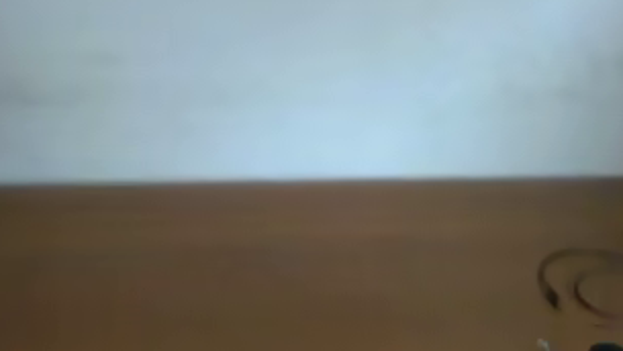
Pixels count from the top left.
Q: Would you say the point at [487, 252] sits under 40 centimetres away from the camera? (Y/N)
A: N.
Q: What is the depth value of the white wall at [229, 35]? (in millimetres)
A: 827 millimetres.
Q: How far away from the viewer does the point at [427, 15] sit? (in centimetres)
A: 87.2 centimetres.
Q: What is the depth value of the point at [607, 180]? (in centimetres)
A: 105.2 centimetres.
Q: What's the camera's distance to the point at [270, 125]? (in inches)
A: 35.4 inches.
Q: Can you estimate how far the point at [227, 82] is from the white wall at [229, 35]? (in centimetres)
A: 6.3 centimetres.
